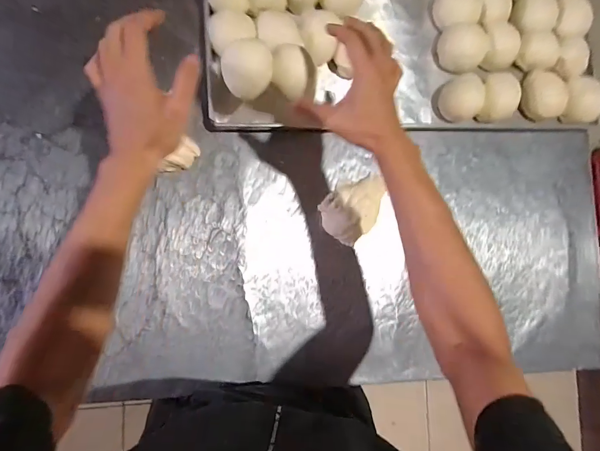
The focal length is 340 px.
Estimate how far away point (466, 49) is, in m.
0.57
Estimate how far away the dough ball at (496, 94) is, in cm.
59.8
